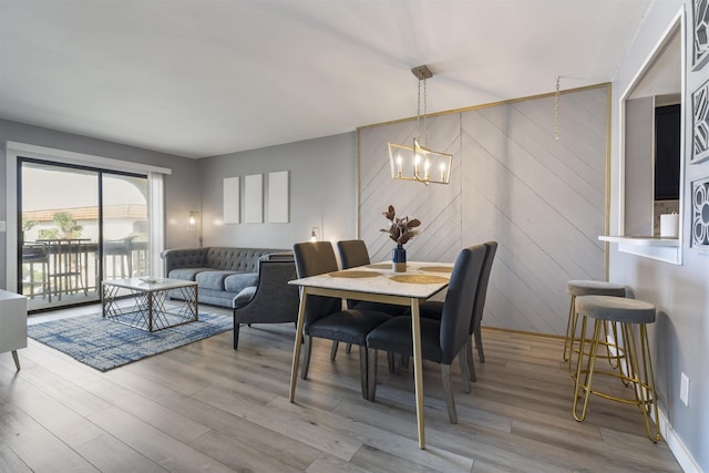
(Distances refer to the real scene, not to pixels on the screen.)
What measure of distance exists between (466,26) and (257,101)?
86.5 inches

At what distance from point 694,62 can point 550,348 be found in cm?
241

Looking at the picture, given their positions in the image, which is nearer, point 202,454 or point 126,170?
point 202,454

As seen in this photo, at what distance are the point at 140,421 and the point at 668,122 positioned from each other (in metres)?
4.59

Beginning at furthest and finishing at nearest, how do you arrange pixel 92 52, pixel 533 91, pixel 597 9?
pixel 533 91, pixel 92 52, pixel 597 9

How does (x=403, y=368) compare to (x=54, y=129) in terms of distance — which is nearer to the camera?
(x=403, y=368)

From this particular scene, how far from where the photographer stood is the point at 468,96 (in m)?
3.36

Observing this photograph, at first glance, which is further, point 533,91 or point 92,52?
point 533,91

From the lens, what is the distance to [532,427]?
5.89 feet

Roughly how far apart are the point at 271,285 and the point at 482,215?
236 centimetres

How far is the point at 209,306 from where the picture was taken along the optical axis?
470 centimetres

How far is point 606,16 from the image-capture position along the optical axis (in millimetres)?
2090

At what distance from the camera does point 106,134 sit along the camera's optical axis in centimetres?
452

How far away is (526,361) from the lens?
2689 millimetres

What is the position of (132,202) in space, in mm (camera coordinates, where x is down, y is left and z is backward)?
(-562, 3637, -5293)

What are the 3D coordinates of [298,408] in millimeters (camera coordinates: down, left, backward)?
(1060, 345, -1996)

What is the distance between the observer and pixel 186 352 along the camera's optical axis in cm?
290

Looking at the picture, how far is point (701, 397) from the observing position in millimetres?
1363

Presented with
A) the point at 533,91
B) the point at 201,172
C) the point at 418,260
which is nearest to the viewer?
the point at 533,91

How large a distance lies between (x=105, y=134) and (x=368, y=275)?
4.49m

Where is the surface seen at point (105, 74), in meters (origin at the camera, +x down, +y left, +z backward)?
(-1.41, 2.17, -2.82)

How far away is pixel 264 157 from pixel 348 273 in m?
3.54

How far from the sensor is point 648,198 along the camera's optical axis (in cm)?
249
